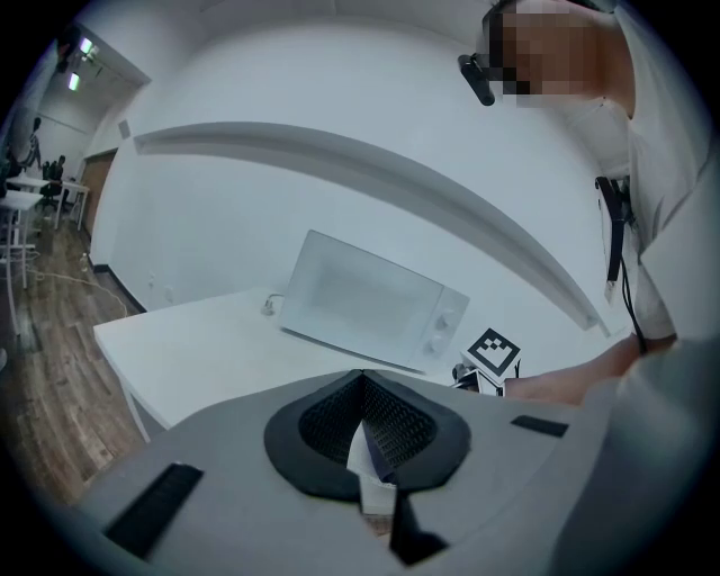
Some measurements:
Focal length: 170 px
- Please compare the microwave at (366, 298) and the spot at pixel (464, 231) and say which is nearer to the camera.
= microwave at (366, 298)
- For this image, determine the depth of the spot at pixel (421, 245). Answer in inches.
= 31.3
- How far off is the spot at pixel (399, 280) from whoever took this picture in inches?
= 15.6
- How far is the spot at pixel (352, 197) from where the picture was taken in inches?
= 30.0
